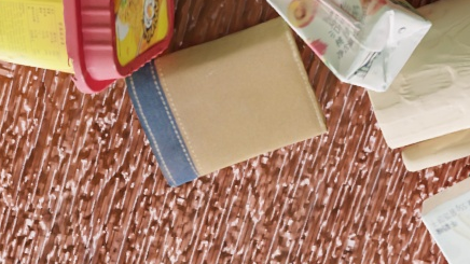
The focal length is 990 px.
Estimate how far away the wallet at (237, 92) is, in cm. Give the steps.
Edges: (143, 130), (306, 72)
Physical size ~ 11.5 cm
Apparent size = sqrt((306 - 143)**2 + (130 - 72)**2) = 173 px
Distance from the camera = focal length * physical size / apparent size = 990 * 11.5 / 173 = 65.8 cm
